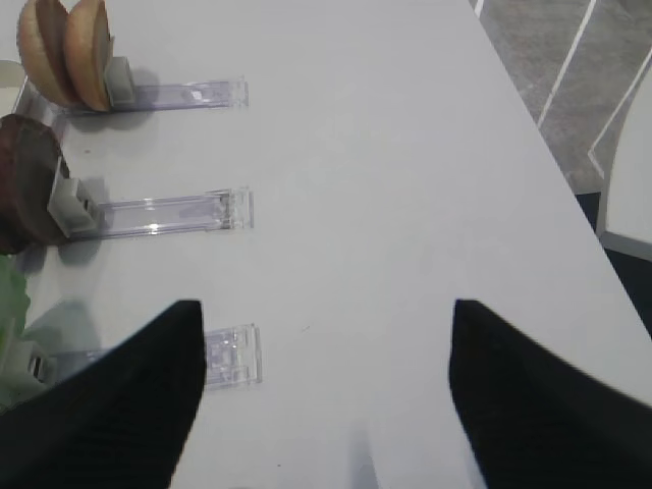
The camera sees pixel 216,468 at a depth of 29.4 cm.
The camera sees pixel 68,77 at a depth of 42.2 cm.
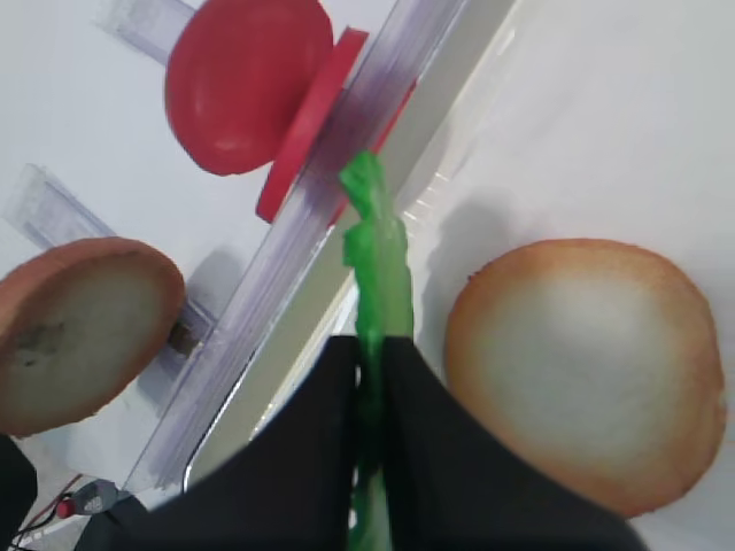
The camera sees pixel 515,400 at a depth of 19.7 cm.
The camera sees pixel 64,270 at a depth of 20.5 cm.
